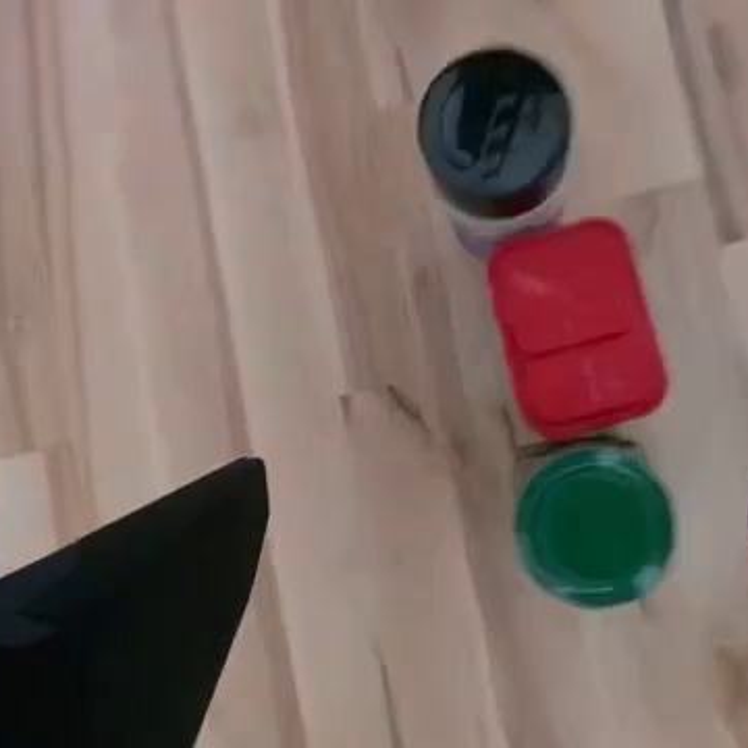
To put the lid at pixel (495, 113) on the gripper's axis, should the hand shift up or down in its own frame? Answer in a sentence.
In gripper coordinates, pointing straight at the lid at pixel (495, 113) requires the gripper to move up.
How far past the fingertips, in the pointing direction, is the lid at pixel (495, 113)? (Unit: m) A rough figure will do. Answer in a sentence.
In the pointing direction, the distance still to close between the jaws and the lid at pixel (495, 113) is 0.11 meters.
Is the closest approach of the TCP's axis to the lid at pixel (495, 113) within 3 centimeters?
no
